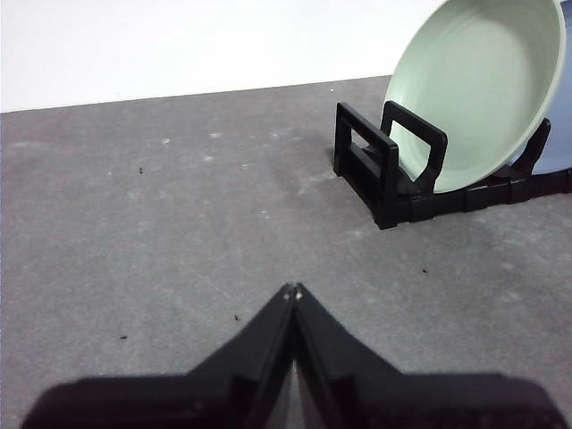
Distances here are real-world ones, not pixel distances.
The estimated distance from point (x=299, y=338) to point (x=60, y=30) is 26.5 inches.
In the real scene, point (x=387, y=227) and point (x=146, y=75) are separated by 19.7 inches, point to point.
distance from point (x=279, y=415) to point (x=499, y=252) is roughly 11.1 inches
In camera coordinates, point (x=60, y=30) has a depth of 23.5 inches.
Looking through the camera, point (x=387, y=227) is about 14.1 inches away.
